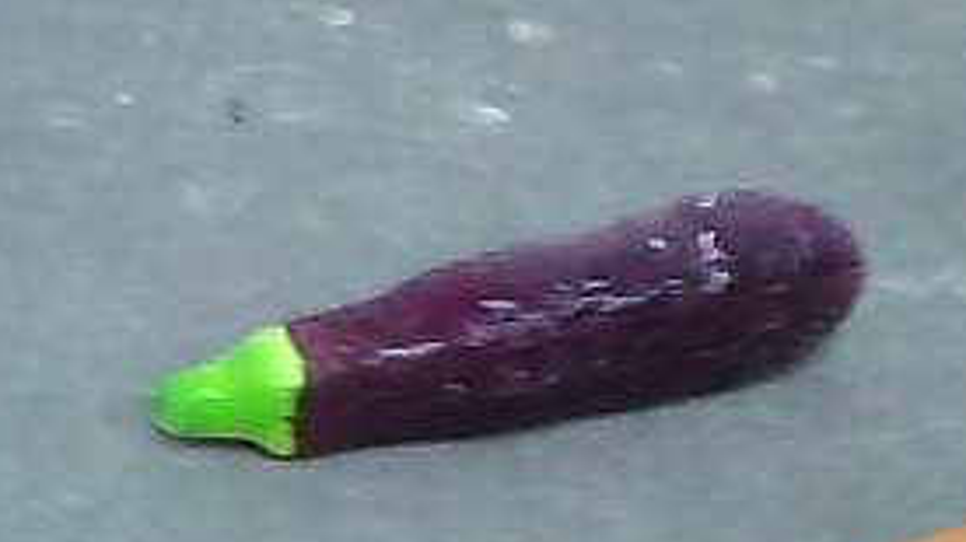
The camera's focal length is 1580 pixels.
**Give your best guess for how wide the eggplant is. Tell me briefly.**
Something like 1.5 inches.

**how long the eggplant in real life
Tell me briefly.**
Somewhere around 6.5 inches.

**What's the camera depth reading for the eggplant? Tell me briefly.**
Around 13.8 inches.

